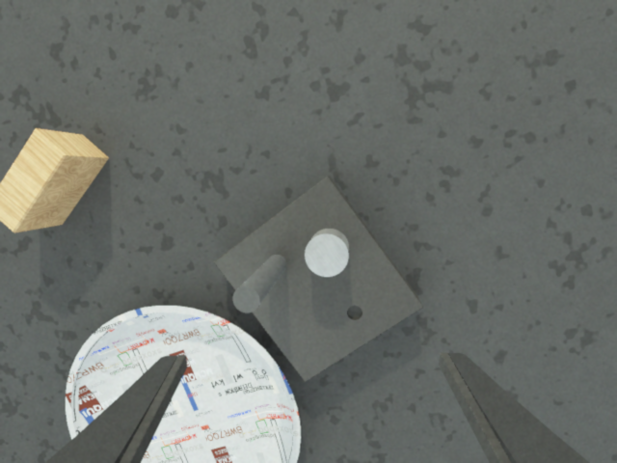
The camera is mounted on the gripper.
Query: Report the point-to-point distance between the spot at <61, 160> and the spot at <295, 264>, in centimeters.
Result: roughly 12.5 cm
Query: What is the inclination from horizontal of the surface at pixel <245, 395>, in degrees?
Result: roughly 0°
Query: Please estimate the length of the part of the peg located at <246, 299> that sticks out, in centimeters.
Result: roughly 5.5 cm
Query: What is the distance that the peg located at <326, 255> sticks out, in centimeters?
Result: roughly 1.7 cm
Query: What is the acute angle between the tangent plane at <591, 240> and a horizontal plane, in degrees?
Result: roughly 0°
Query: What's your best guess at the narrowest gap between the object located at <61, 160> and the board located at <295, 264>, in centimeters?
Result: roughly 8.6 cm
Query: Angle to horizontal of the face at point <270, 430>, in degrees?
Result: roughly 20°
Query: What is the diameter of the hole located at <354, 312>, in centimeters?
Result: roughly 0.8 cm
